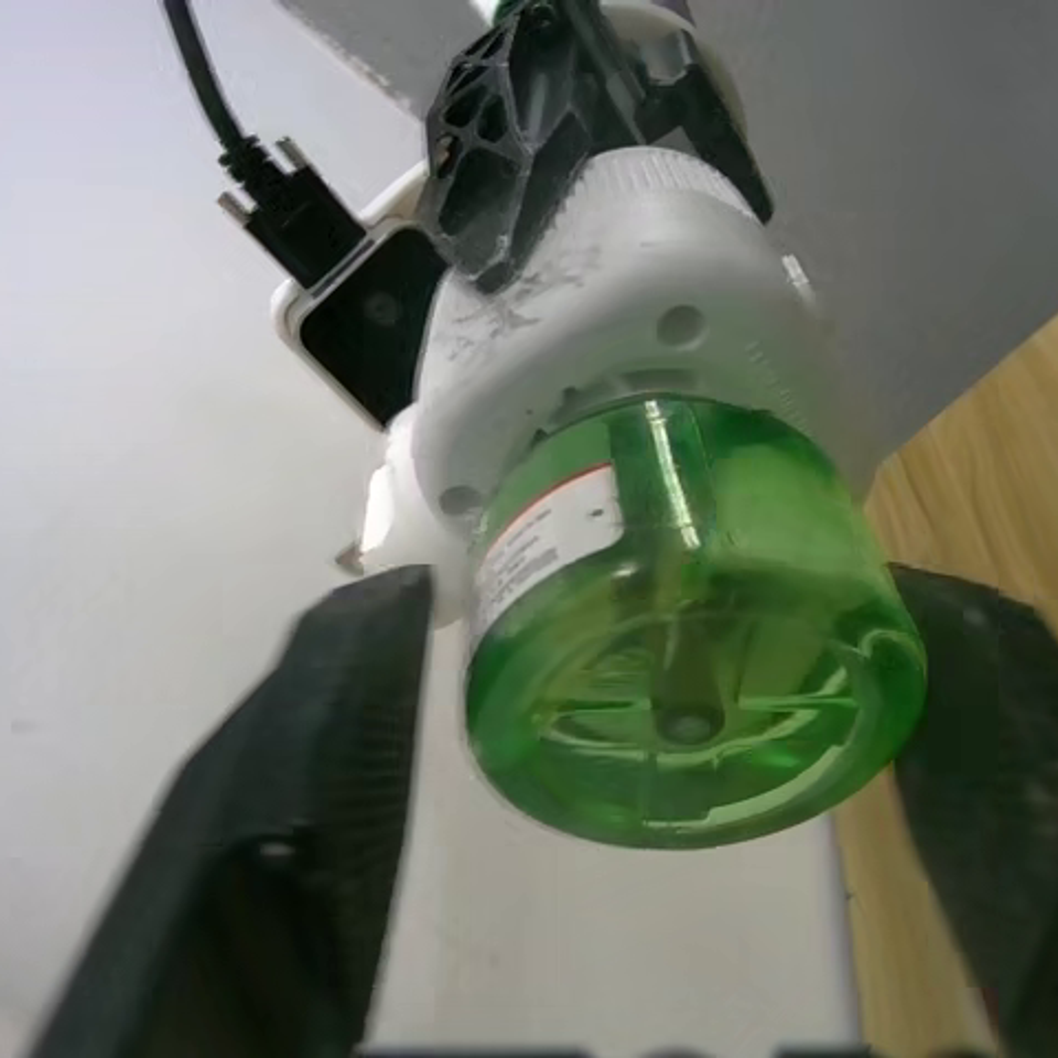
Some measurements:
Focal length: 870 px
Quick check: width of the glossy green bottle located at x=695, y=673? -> 0.040 metres
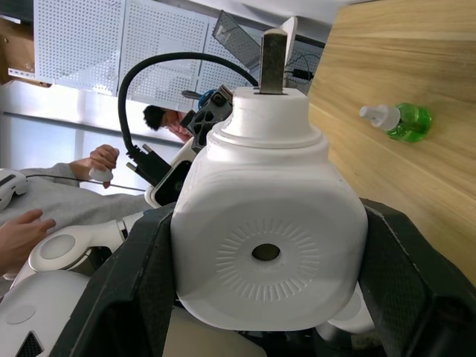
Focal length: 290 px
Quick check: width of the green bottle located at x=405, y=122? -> 0.039 metres
